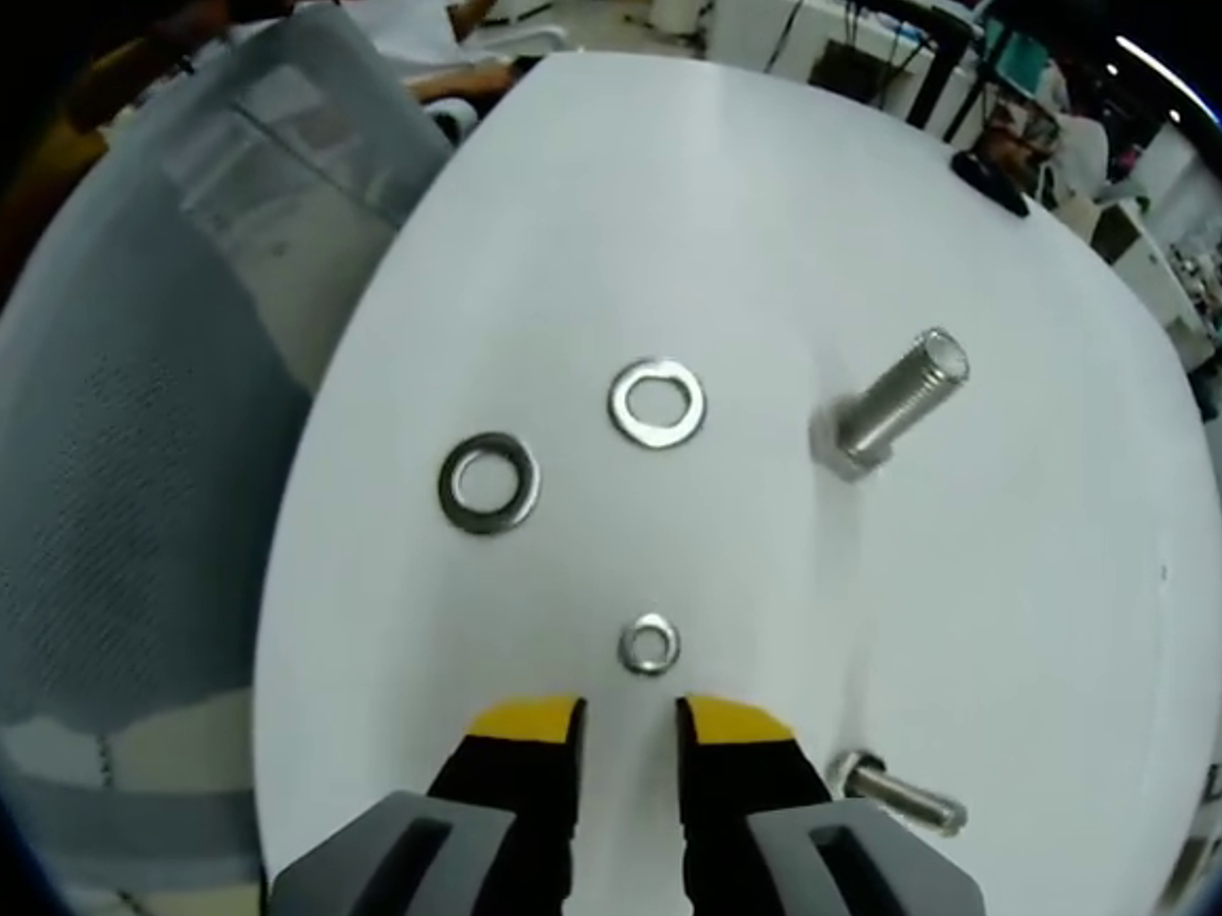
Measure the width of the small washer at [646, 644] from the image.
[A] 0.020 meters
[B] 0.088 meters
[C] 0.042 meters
A
